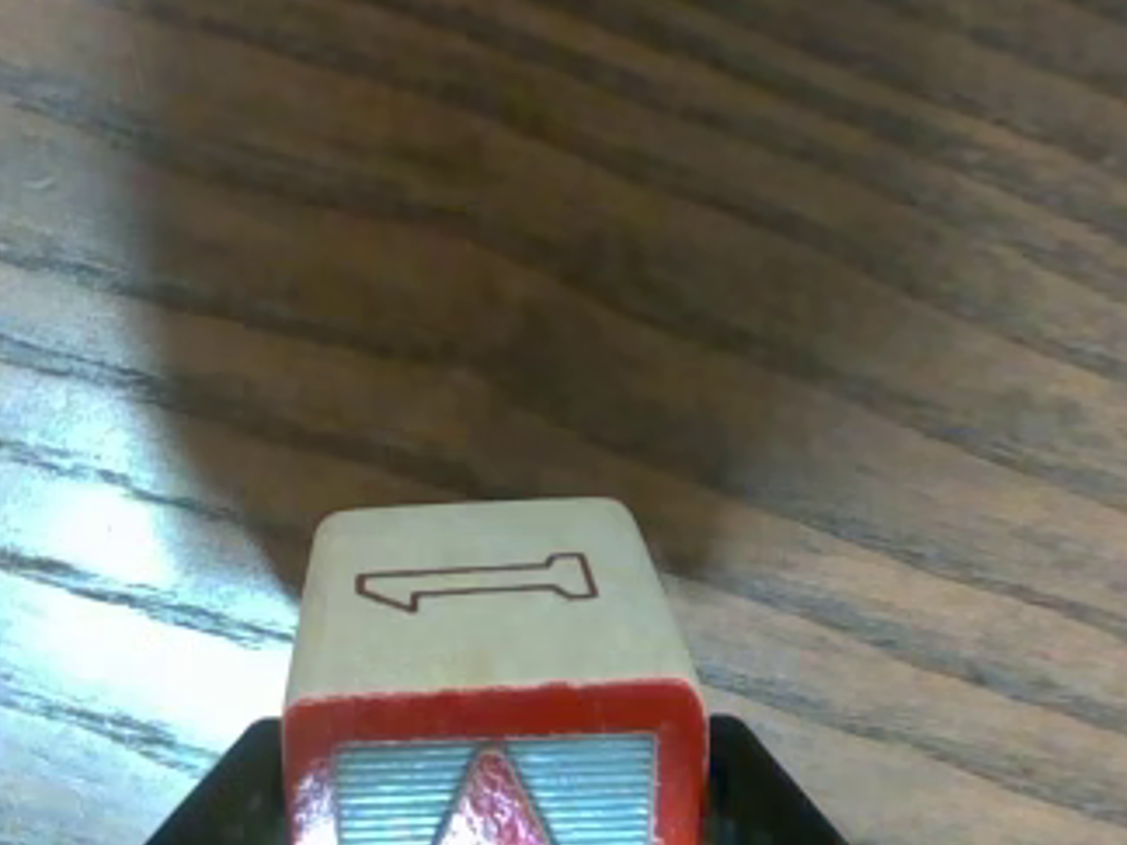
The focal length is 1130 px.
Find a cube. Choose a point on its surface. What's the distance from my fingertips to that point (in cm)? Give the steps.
Where the fingertips would meet: at (464, 787), depth ≈ 9.5 cm
Cube: at (492, 721), depth ≈ 7.5 cm
Ahead = object depth - fingertip depth = 7.5 - 9.5 = -2.0 cm
Right of the fingertips ≈ 0.2 cm
Down from the fingertips ≈ -1.2 cm
Straight-line distance = sqrt(ahead^2 + right^2 + down^2) = sqrt((-2.0)^2 + 0.2^2 + (-1.2)^2) = 2.3 cm
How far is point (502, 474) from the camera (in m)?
0.105
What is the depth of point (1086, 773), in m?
0.120
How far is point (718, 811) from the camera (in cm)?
7.7
